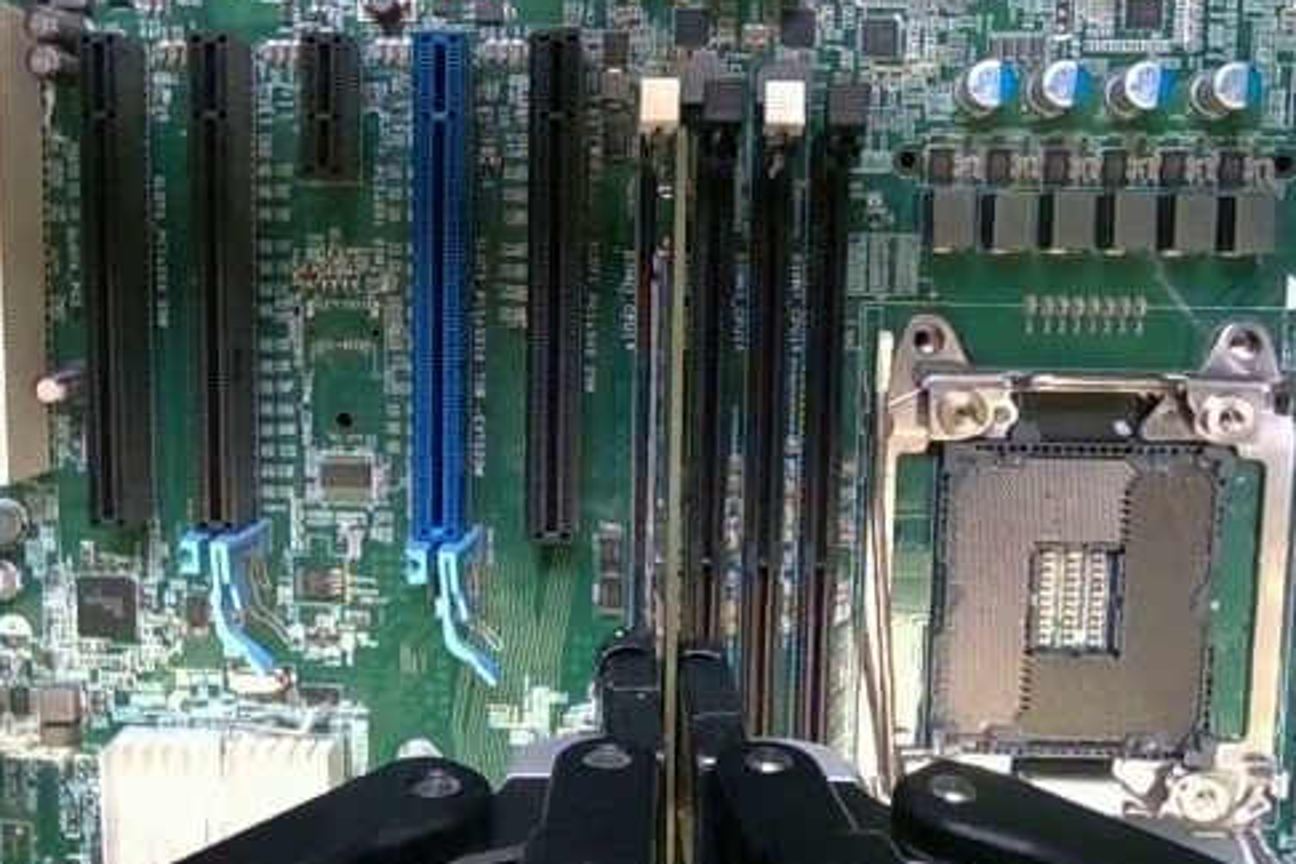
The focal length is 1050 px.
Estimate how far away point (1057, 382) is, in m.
0.183
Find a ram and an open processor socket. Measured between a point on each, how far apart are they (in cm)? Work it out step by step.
Ram: pixel (665, 404), depth ≈ 19.1 cm
Open processor socket: pixel (1078, 606), depth ≈ 19.2 cm
Gap across the image ≈ 8.5 cm
Depth gap = 19.2 − 19.1 = 0.1 cm
Straight-line distance = √(gap across the image² + depth gap²) = √(8.5² + 0.1²) = 8.5 cm
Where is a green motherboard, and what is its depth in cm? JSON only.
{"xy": [358, 404], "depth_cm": 19.8}
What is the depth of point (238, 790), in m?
0.196
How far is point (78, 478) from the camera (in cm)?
20.2
